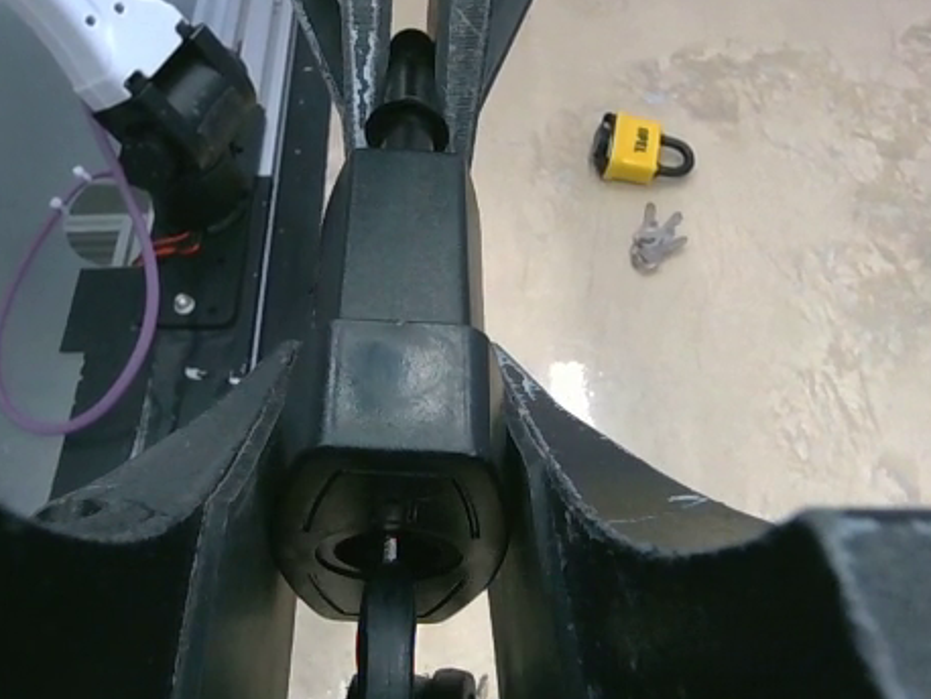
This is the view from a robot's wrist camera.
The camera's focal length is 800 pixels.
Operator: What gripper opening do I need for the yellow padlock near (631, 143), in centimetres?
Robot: Somewhere near 4.6 cm.
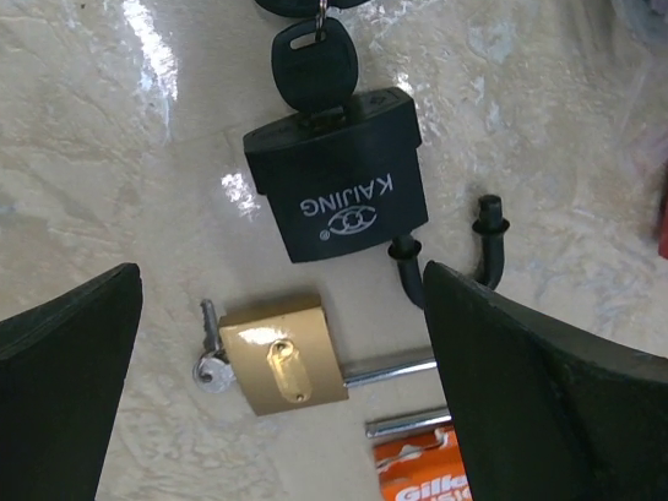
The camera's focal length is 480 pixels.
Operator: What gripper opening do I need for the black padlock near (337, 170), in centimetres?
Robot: Somewhere near 5.1 cm.
